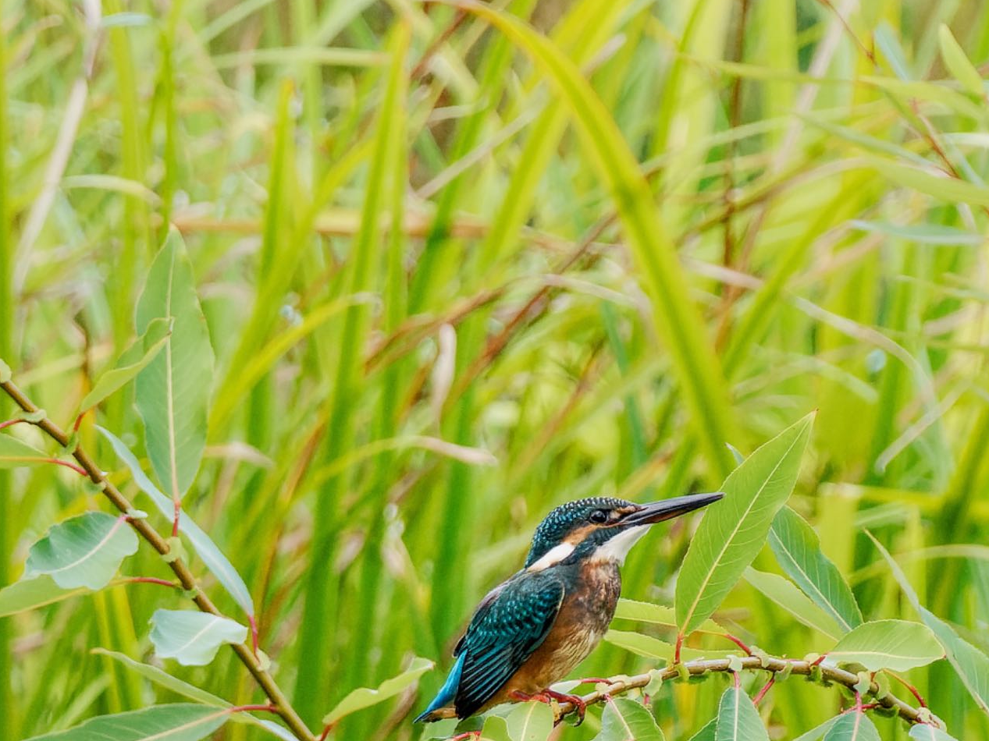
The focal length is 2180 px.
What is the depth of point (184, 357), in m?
0.90
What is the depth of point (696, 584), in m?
0.80
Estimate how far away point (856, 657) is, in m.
0.77
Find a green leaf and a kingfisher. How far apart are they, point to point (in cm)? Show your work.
Green leaf: pixel (176, 370), depth ≈ 89.3 cm
Kingfisher: pixel (551, 604), depth ≈ 100.2 cm
Difference across the image ≈ 17.5 cm
Depth difference = 100.2 - 89.3 = 10.9 cm
Straight-line distance = sqrt(difference across the image^2 + depth difference^2) = sqrt(17.5^2 + 10.9^2) = 20.6 cm
